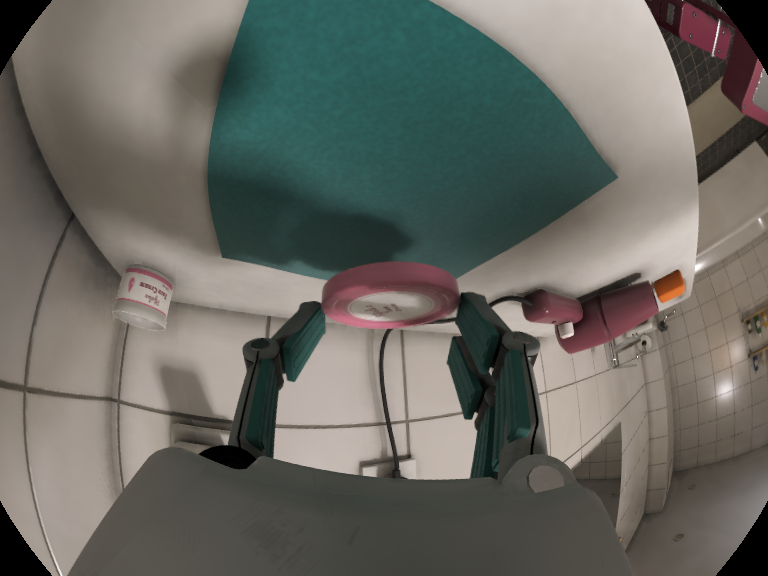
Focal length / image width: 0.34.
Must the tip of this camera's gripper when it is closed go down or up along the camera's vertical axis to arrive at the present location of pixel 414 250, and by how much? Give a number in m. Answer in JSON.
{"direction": "up", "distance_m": 0.051}

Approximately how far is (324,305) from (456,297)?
62mm

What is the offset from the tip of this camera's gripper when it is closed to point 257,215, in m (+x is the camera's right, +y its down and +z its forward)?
(-0.076, -0.067, 0.011)

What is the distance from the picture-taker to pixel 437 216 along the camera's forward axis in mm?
153

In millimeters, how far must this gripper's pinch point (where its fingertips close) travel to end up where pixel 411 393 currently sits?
282

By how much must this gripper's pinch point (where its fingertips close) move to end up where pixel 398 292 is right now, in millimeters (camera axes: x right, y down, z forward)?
(4, -22, -13)

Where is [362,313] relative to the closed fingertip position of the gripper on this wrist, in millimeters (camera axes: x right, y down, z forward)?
(-14, -11, 11)

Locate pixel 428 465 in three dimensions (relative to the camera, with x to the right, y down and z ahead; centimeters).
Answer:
(6.8, 27.0, 33.6)

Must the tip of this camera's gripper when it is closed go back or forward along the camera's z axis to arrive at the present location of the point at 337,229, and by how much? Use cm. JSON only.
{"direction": "forward", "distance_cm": 3.2}

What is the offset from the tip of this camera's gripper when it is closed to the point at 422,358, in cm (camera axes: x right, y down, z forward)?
(5.9, 8.7, 27.8)

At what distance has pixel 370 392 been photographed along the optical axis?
34.7 cm

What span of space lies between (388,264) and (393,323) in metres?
0.064

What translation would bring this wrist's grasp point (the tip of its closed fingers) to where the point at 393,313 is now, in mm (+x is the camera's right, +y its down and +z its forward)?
(3, -11, 13)

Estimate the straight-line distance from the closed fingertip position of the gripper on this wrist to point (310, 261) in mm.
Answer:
96

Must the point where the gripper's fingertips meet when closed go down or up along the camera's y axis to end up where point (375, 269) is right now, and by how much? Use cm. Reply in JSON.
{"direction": "up", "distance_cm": 3.2}

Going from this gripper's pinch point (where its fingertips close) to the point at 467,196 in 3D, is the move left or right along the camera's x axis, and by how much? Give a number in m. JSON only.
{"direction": "right", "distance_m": 0.044}

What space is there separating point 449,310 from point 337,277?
62mm

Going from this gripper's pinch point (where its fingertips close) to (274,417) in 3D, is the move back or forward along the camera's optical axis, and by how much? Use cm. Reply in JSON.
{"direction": "back", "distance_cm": 5.2}

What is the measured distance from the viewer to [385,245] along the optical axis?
180 millimetres

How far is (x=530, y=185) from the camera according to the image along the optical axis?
12.5cm
